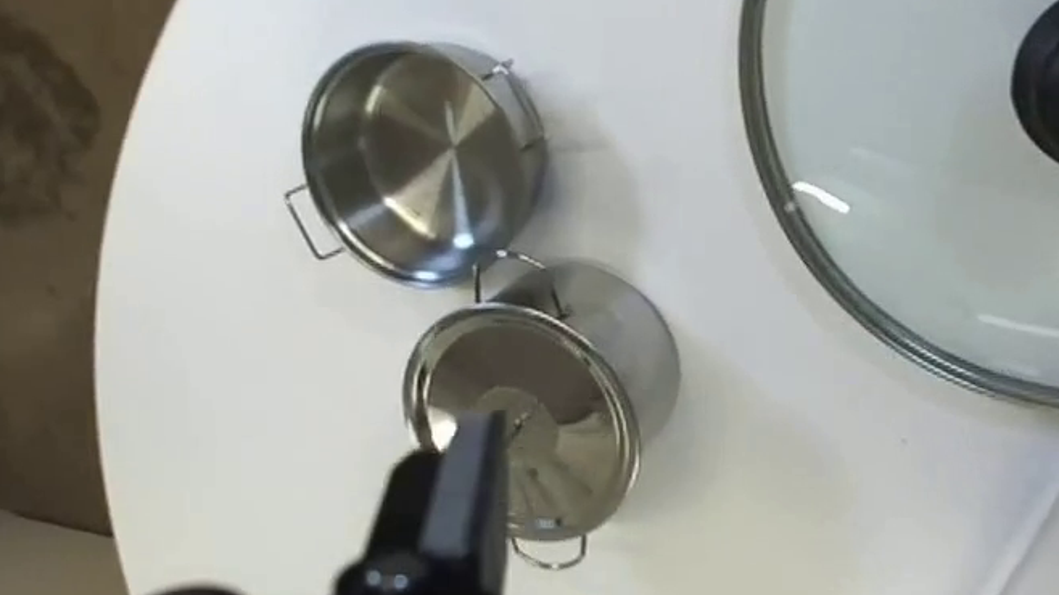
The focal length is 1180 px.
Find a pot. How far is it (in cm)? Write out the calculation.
Position in the image: (419, 124)
Edge pixels: (303, 135), (537, 189)
Span in the image = sqrt((537 - 303)**2 + (189 - 135)**2) = 240 px
Physical span ~ 10.0 cm
Depth = focal length * physical span / span in the image = 1180 * 10.0 / 240 = 49.2 cm
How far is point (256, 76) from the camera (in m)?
0.532
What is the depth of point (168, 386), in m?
0.626
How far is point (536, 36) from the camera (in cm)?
47.2
